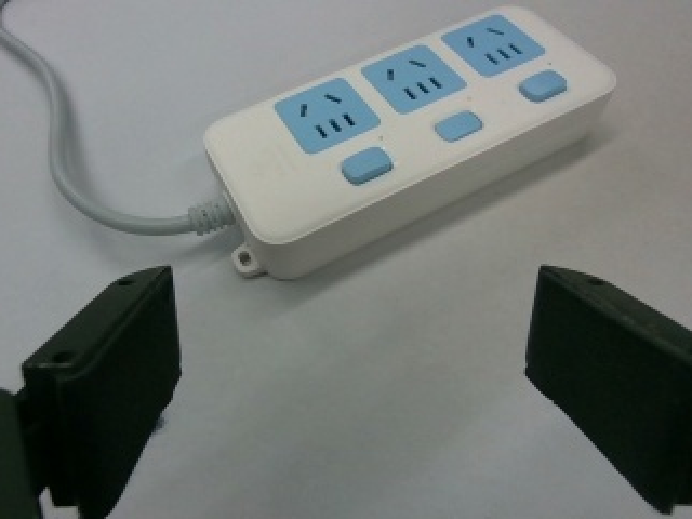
- Give me the range from the camera to point (639, 24).
A: 14.6 centimetres B: 49.6 centimetres C: 91.3 centimetres D: 27.0 centimetres
- D
- Give me the range from the camera to point (310, 48).
A: 26.2 centimetres B: 55.2 centimetres
- A
- Give me the range from the camera to point (407, 314).
A: 32.2 centimetres B: 18.2 centimetres
- B
- Give me the range from the camera to point (258, 83).
A: 15.0 centimetres B: 24.9 centimetres
- B
- Give me the range from the camera to point (487, 312).
A: 51.4 centimetres B: 30.6 centimetres C: 10.9 centimetres D: 18.2 centimetres
- D
- Give me the range from the camera to point (442, 249).
A: 39.1 centimetres B: 19.6 centimetres
- B
- What is the Euclidean distance between point (602, 195) and point (487, 312)?
A: 7.9 centimetres B: 5.4 centimetres
- A
